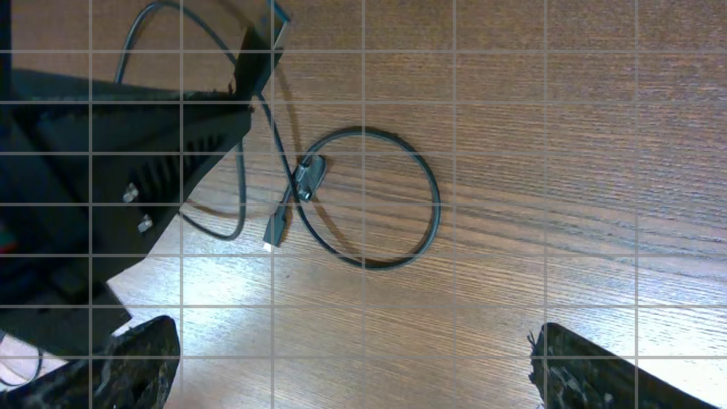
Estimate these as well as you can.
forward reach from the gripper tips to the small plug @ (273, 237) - 0.172 metres
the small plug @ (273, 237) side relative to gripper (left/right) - left
